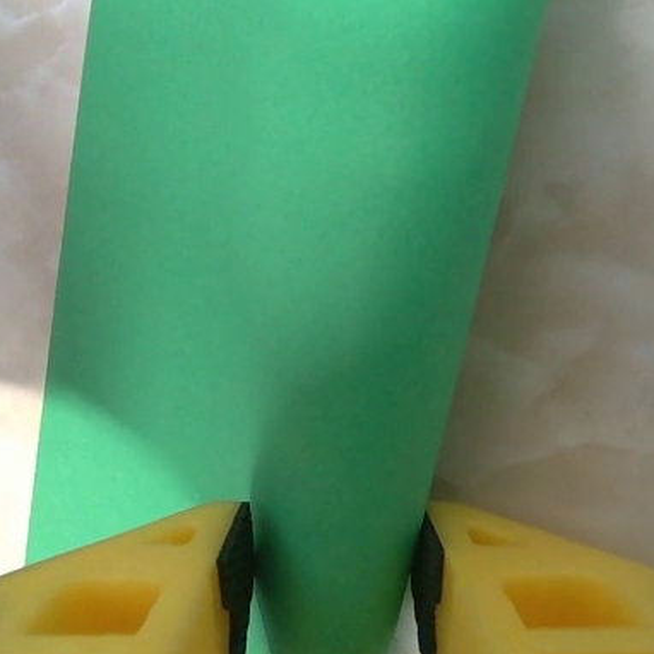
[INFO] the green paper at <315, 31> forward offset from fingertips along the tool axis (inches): 1.0
